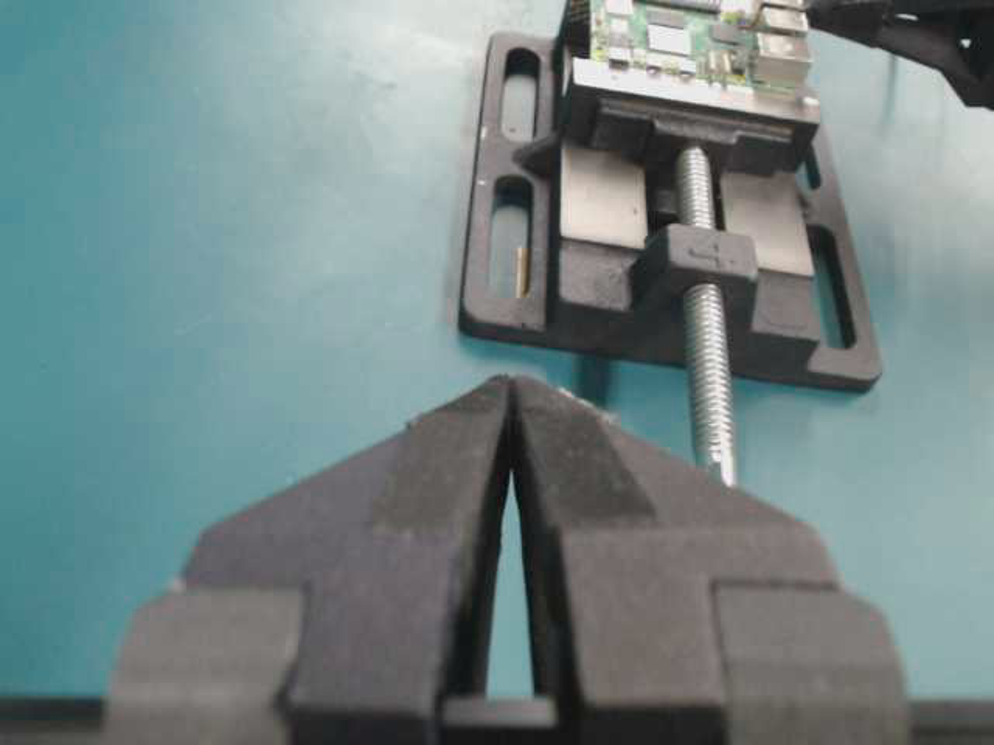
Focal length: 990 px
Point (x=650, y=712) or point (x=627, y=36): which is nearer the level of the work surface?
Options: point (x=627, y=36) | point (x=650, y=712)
point (x=627, y=36)

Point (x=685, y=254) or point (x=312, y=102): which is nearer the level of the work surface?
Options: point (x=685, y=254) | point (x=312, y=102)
point (x=312, y=102)

